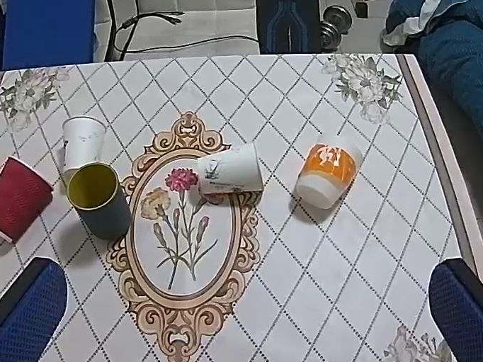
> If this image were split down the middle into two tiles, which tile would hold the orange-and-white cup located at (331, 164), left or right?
right
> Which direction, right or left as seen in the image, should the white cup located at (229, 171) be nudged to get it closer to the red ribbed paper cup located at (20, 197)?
left
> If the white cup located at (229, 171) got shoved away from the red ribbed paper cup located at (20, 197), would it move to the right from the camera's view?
yes
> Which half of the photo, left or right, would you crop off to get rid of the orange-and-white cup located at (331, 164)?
right
